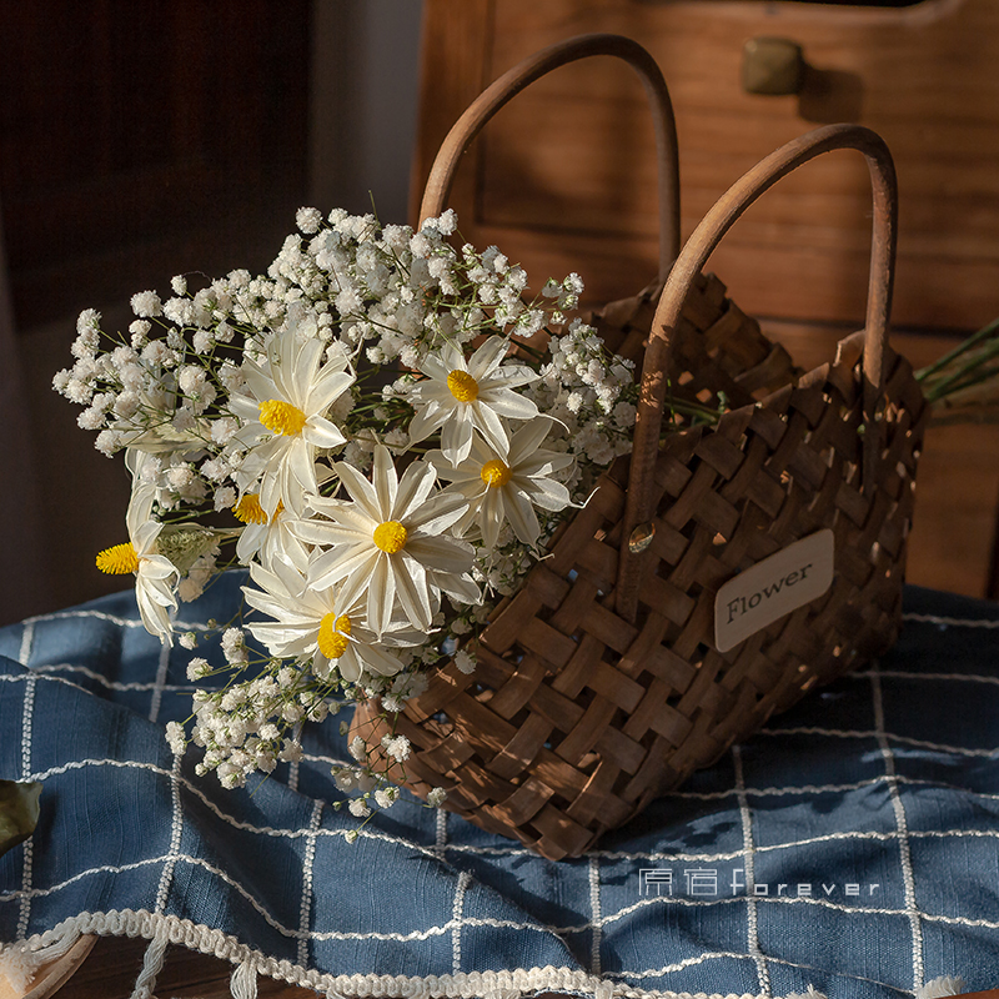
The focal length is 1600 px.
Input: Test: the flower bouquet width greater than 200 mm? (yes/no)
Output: Yes
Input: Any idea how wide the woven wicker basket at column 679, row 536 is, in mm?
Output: The woven wicker basket at column 679, row 536 measures 296 mm across.
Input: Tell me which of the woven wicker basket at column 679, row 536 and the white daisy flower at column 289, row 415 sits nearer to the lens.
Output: Comparing the woven wicker basket at column 679, row 536 with the white daisy flower at column 289, row 415, the nearer to the camera is the white daisy flower.
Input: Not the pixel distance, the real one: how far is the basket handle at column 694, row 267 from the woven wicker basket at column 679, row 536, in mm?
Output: The distance of the basket handle at column 694, row 267 from the woven wicker basket at column 679, row 536 is about 126 mm.
